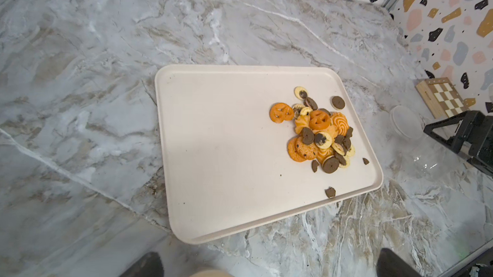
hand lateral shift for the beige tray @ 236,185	left: 5 centimetres
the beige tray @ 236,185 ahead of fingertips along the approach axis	19 centimetres
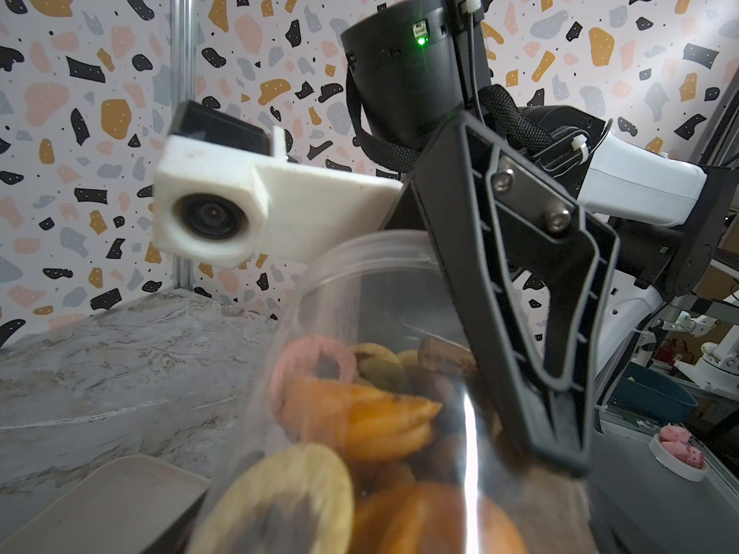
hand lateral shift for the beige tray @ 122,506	left: 29 centimetres
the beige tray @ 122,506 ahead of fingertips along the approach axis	13 centimetres
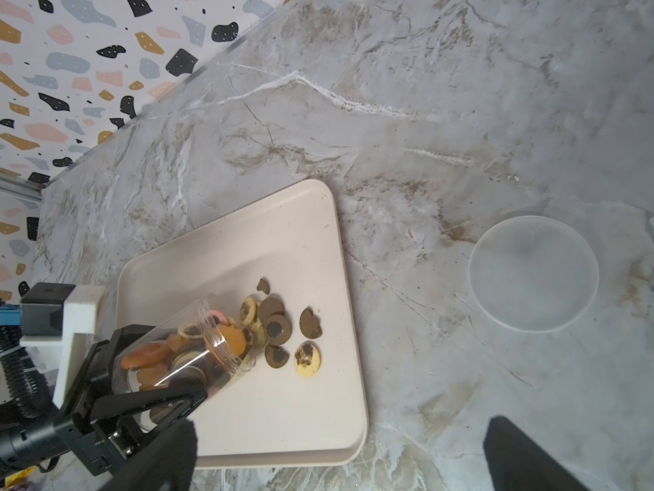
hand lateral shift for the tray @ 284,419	left: 6 centimetres
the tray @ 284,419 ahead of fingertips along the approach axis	14 centimetres
